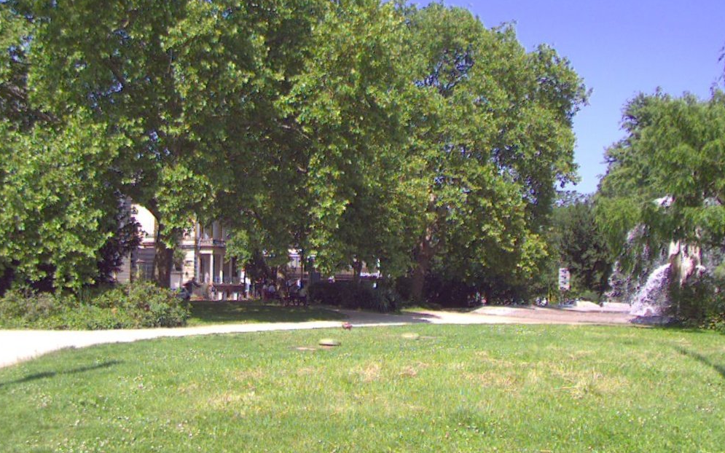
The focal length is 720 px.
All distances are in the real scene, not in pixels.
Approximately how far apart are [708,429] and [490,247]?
41.5 metres

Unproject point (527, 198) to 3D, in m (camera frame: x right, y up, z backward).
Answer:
(11.87, 1.87, -56.09)

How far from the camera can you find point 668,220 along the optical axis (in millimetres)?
29081

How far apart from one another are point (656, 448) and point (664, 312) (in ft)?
91.7

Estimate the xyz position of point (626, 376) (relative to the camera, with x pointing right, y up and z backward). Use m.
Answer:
(3.23, -1.81, -9.36)

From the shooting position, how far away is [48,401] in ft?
21.4

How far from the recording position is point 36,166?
22.6 metres

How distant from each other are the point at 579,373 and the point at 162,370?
4.83 meters

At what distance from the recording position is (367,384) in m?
7.54

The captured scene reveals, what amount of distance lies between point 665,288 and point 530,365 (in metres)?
23.5

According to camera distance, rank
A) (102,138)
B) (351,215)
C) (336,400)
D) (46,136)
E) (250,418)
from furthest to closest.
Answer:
(351,215) → (46,136) → (102,138) → (336,400) → (250,418)

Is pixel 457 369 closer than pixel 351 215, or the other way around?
pixel 457 369

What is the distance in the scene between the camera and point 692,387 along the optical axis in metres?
9.20

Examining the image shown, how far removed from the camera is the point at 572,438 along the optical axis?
6.28m

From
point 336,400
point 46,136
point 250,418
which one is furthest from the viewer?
point 46,136

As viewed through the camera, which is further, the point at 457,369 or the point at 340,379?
the point at 457,369

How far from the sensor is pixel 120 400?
653 centimetres

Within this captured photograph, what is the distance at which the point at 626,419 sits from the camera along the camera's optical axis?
712cm

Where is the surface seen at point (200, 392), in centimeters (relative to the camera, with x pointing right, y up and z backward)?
(-160, -157, -683)

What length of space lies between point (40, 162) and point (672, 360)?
63.5 ft

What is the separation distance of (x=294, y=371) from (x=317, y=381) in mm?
614

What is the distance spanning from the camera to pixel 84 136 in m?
22.2
